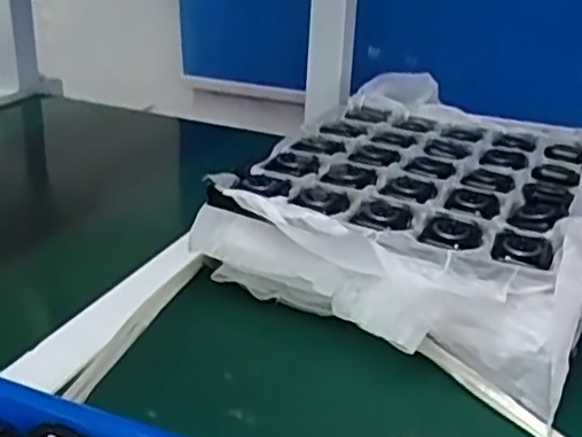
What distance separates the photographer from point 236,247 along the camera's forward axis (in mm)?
500

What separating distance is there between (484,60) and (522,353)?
0.669 metres

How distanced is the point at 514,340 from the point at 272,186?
0.678 feet

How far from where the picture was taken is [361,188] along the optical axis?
1.793 ft

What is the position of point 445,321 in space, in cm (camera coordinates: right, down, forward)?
(9.3, 6.2, 44.0)

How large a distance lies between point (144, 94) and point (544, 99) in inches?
36.00

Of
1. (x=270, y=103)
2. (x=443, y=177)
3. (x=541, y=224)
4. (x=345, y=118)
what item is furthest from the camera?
(x=270, y=103)

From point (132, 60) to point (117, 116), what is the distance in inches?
30.77

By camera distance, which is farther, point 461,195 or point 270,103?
point 270,103

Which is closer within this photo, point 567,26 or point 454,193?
point 454,193

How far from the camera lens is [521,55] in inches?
37.65

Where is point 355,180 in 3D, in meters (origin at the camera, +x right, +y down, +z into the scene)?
(0.049, -0.029, 0.560)

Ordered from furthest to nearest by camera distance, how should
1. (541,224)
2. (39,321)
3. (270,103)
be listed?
1. (270,103)
2. (39,321)
3. (541,224)

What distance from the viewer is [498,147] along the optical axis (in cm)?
61.4

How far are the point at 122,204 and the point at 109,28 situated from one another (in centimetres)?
88.5

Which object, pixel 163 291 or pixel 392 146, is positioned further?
pixel 392 146

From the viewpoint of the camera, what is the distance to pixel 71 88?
1.786 metres

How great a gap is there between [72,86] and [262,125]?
692 millimetres

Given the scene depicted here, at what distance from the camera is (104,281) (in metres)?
0.945

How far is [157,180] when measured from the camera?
35.96 inches

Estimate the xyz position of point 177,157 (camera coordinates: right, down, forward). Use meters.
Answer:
(-0.137, -0.073, 0.898)

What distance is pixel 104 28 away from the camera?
169.8cm

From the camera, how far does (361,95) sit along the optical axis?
0.716 metres
